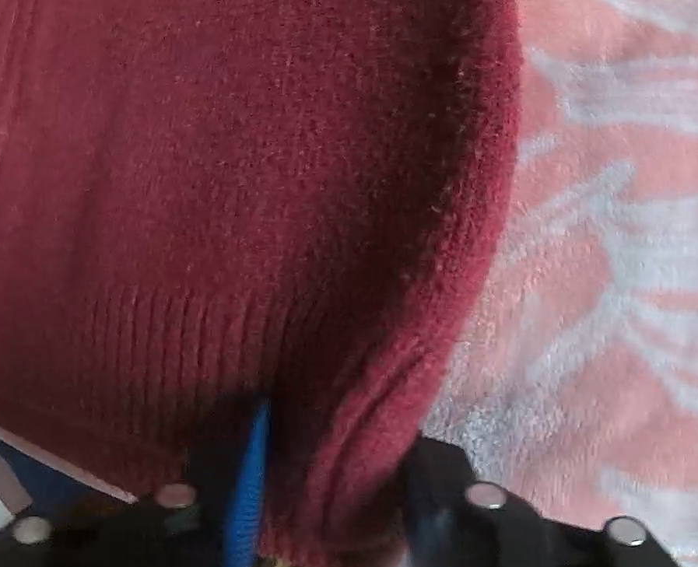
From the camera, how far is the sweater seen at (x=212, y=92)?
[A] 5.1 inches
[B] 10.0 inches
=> [A]
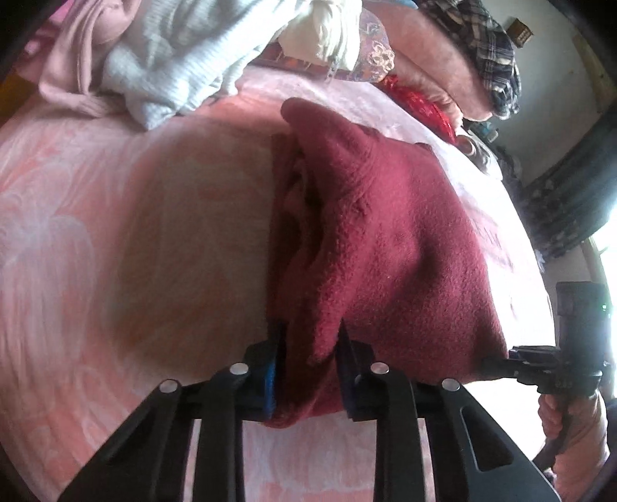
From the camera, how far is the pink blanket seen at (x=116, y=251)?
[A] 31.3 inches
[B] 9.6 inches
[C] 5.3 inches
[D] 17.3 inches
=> [C]
